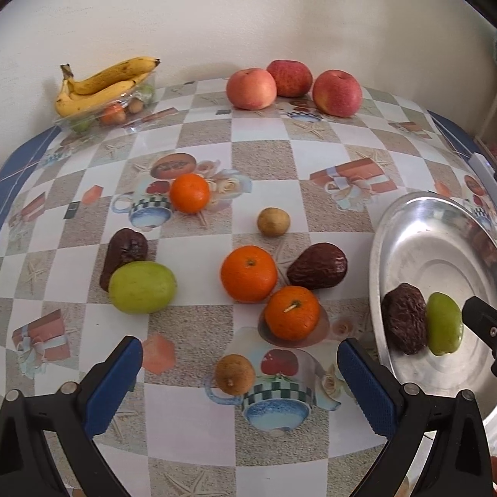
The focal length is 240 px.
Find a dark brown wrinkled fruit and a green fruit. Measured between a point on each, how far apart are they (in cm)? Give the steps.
Dark brown wrinkled fruit: at (402, 306), depth ~ 13.9 cm
Green fruit: at (141, 287), depth ~ 15.2 cm
Difference in the image plane ~ 18.7 cm
Depth difference = 15.2 - 13.9 = 1.3 cm
Distance = sqrt(difference in the image plane**2 + depth difference**2) = sqrt(18.7**2 + 1.3**2) = 18.7 cm
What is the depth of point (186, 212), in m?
0.205
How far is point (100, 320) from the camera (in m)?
0.178
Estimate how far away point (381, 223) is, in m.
0.164
